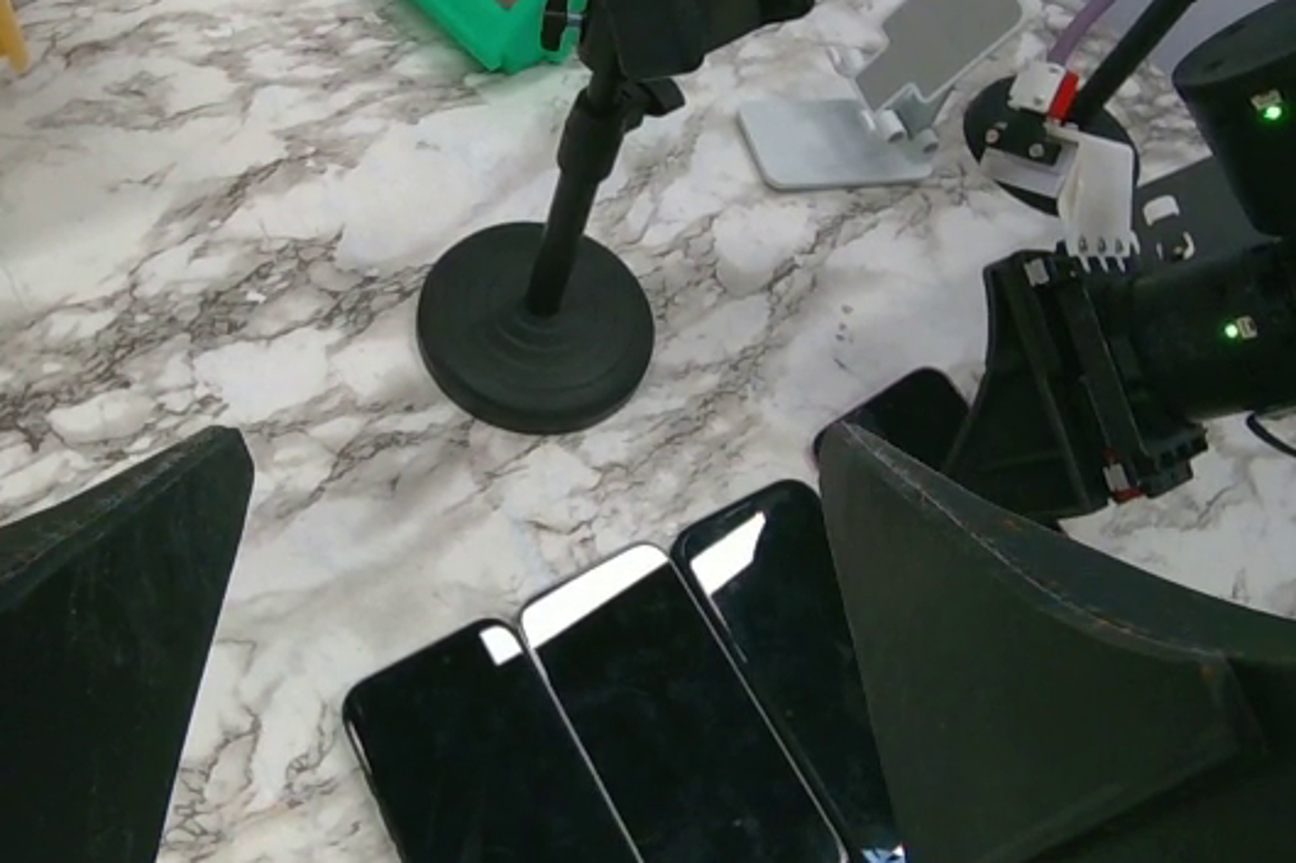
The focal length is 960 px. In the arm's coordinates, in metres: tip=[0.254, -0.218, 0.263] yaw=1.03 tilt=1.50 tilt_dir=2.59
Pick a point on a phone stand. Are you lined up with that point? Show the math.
Phone stand: at (937, 35)
Where the gripper would land if lowered straight down: (425, 768)
Gap right in the image ~ 0.232 m
Gap up in the image ~ 0.350 m
Image right, in the arm's axes = (cos(yaw), sin(yaw)) = (cos(1.03), sin(1.03)) = (0.515, 0.857)
Image up, in the arm's axes = (-sin(yaw), cos(yaw)) = (-0.857, 0.515)
Move = gap right * image right + gap up * image up = 0.232 * (0.515, 0.857) + 0.350 * (-0.857, 0.515) = (-0.180, 0.379) m
Goal = tip + move = (0.254, -0.218) + (-0.180, 0.379) = (0.074, 0.161) m
Distance to move = sqrt((-0.180)**2 + 0.379**2) = 0.420 m
Lined up (within 0.02 m)? 0.420 >= 0.02, so no
